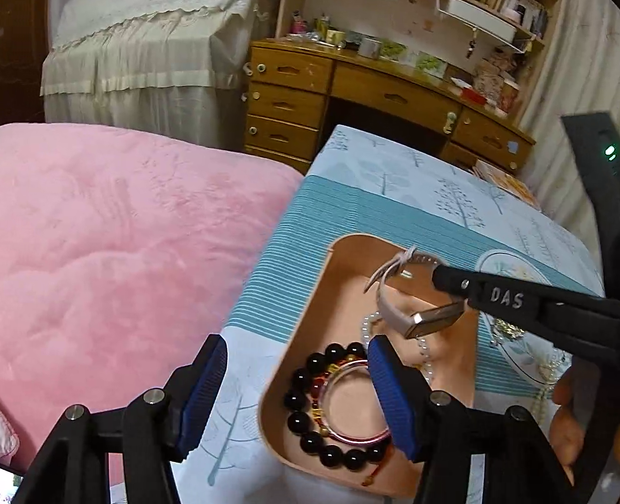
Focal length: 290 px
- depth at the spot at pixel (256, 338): 20 centimetres
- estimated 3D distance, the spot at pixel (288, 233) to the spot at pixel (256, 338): 12 centimetres
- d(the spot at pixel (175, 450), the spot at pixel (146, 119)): 147 centimetres
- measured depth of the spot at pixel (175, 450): 6 centimetres
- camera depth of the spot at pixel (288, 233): 28 centimetres
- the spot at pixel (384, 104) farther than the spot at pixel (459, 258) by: 65 centimetres
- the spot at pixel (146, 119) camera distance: 111 centimetres
